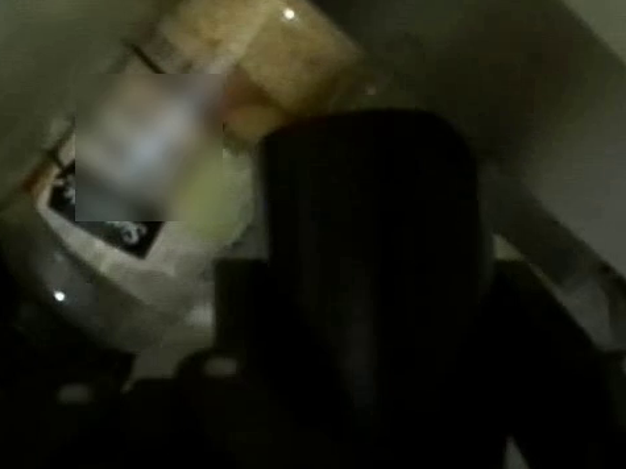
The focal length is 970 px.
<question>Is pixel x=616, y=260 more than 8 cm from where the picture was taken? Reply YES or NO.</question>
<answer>YES</answer>
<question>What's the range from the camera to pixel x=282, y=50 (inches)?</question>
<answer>6.8 in</answer>
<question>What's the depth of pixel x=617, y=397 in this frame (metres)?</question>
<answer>0.124 m</answer>
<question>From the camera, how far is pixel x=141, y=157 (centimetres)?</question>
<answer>17.3 cm</answer>
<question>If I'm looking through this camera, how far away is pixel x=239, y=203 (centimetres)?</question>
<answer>18.0 cm</answer>
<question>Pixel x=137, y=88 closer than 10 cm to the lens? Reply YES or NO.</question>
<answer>NO</answer>
